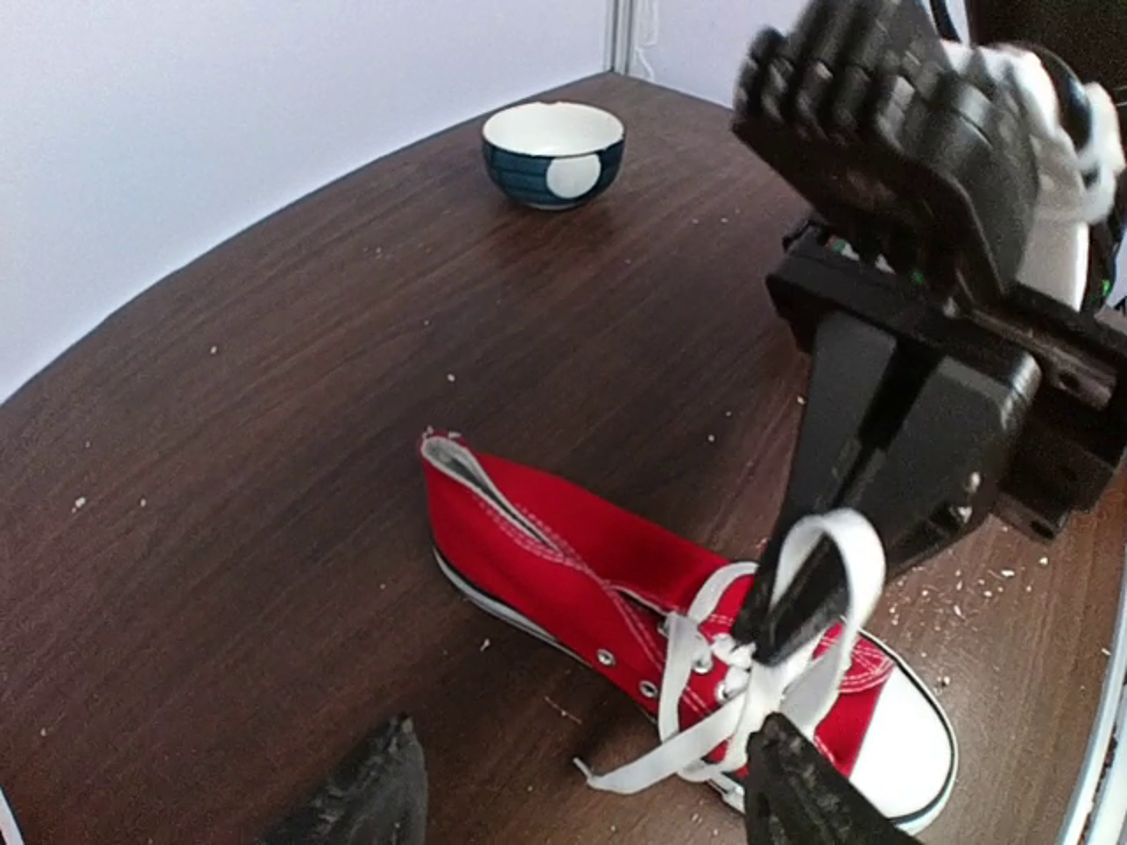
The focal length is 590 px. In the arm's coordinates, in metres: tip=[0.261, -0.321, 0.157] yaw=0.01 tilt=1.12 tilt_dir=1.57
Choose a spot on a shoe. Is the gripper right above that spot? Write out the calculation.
Shoe: at (627, 597)
Where the gripper would land: (577, 808)
Offset right in the picture: about 0.017 m
Offset up in the picture: about 0.069 m
Picture right, in the arm's axes = (cos(yaw), sin(yaw)) = (cos(0.01), sin(0.01)) = (1.000, 0.010)
Picture up, in the arm's axes = (-sin(yaw), cos(yaw)) = (-0.010, 1.000)
Move = offset right * picture right + offset up * picture up = 0.017 * (1.000, 0.010) + 0.069 * (-0.010, 1.000) = (0.016, 0.069) m
Target = tip + move = (0.261, -0.321) + (0.016, 0.069) = (0.277, -0.252) m
Length of the move = sqrt(0.016^2 + 0.069^2) = 0.071 m
Lined up (within 0.02 m)? 0.071 >= 0.02, so no
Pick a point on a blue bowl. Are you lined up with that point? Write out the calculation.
Blue bowl: at (546, 175)
Where the gripper would land: (577, 808)
Offset right in the picture: about -0.024 m
Offset up in the picture: about 0.380 m
Picture right, in the arm's axes = (cos(yaw), sin(yaw)) = (cos(0.01), sin(0.01)) = (1.000, 0.010)
Picture up, in the arm's axes = (-sin(yaw), cos(yaw)) = (-0.010, 1.000)
Move = offset right * picture right + offset up * picture up = -0.024 * (1.000, 0.010) + 0.380 * (-0.010, 1.000) = (-0.028, 0.380) m
Target = tip + move = (0.261, -0.321) + (-0.028, 0.380) = (0.233, 0.059) m
Length of the move = sqrt((-0.028)^2 + 0.380^2) = 0.381 m
Lined up (within 0.02 m)? 0.381 >= 0.02, so no
